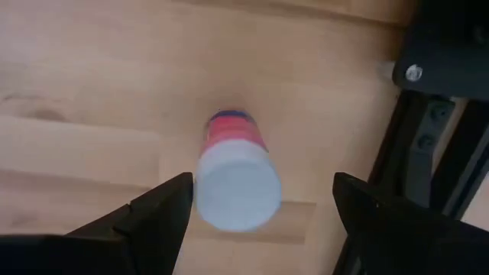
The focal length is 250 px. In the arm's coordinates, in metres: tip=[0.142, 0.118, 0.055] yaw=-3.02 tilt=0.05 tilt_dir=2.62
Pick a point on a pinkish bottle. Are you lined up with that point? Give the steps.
Pinkish bottle: pixel (235, 179)
Going straight down, the gripper lands at: (267, 181)
Error right in the image ~ -0.015 m
Error up in the image ~ 0.004 m
Image right, in the arm's axes = (cos(yaw), sin(yaw)) = (cos(-3.02), sin(-3.02)) = (-0.993, -0.121)
Image up, in the arm's axes = (-sin(yaw), cos(yaw)) = (0.121, -0.993)
Move = error right * image right + error up * image up = -0.015 * (-0.993, -0.121) + 0.004 * (0.121, -0.993) = (0.015, -0.002) m
Goal = tip + move = (0.142, 0.118) + (0.015, -0.002) = (0.157, 0.116) m
Distance to move = sqrt(0.015**2 + (-0.002)**2) = 0.015 m
Lined up (within 0.02 m)? 0.015 < 0.02, so yes
